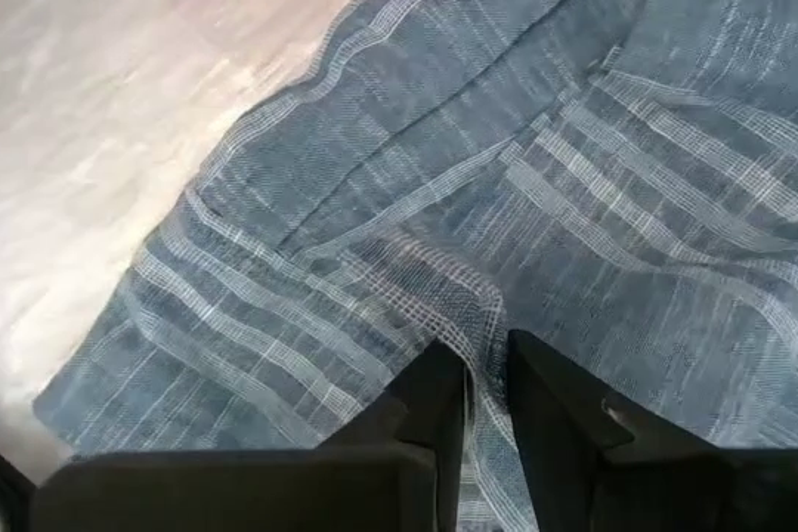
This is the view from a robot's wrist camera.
1. What about the cloth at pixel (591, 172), within 40 millimetres of the jaw tips? Yes or no?
no
